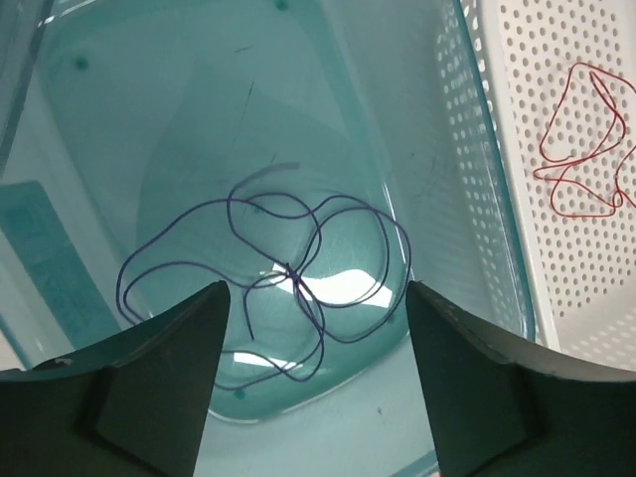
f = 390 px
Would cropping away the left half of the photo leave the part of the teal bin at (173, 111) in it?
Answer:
No
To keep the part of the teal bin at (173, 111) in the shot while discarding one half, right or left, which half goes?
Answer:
Right
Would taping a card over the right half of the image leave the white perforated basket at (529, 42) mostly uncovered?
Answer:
No
